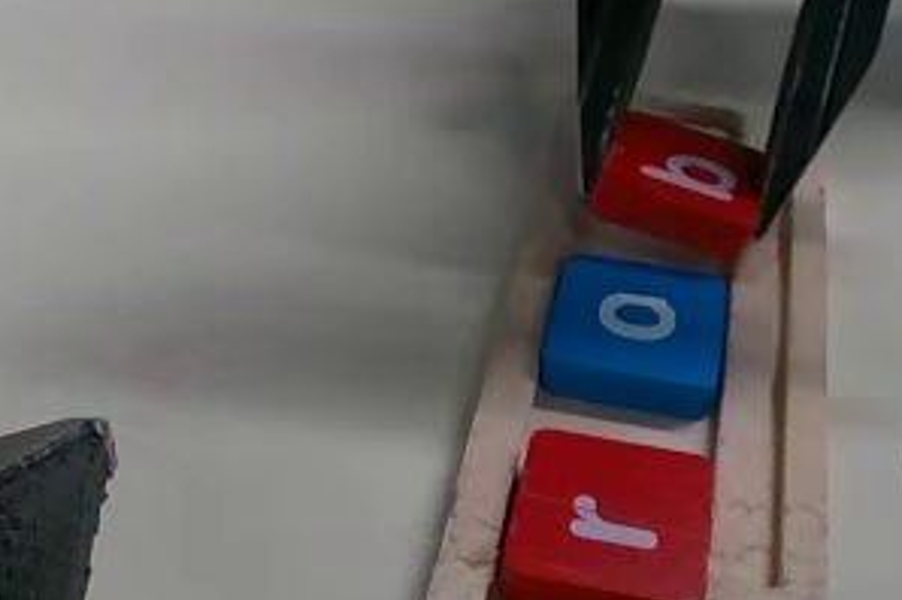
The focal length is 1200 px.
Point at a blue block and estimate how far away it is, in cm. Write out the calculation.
Position in the image: (634, 340)
Endpoints: (550, 323), (723, 350)
Apparent size = sqrt((723 - 550)**2 + (350 - 323)**2) = 175 px
Real size ~ 3.3 cm
Depth = focal length * real size / apparent size = 1200 * 3.3 / 175 = 22.6 cm
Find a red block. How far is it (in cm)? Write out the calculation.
Position in the image: (606, 540)
Endpoints: (512, 514), (708, 550)
Apparent size = sqrt((708 - 512)**2 + (550 - 514)**2) = 199 px
Real size ~ 3.3 cm
Depth = focal length * real size / apparent size = 1200 * 3.3 / 199 = 19.9 cm
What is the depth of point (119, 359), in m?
0.244
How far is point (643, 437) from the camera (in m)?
0.223
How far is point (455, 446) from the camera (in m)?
0.231
